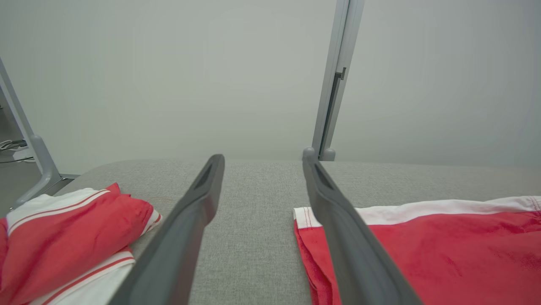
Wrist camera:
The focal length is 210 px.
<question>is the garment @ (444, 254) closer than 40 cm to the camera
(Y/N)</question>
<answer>Y</answer>
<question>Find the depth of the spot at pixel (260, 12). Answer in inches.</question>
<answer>20.2 in</answer>
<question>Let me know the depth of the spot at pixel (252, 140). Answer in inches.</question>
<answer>26.9 in</answer>
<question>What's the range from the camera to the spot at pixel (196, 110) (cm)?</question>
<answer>63.3 cm</answer>
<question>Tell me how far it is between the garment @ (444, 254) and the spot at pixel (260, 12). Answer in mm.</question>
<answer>578 mm</answer>
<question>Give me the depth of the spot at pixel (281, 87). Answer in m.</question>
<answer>0.601 m</answer>
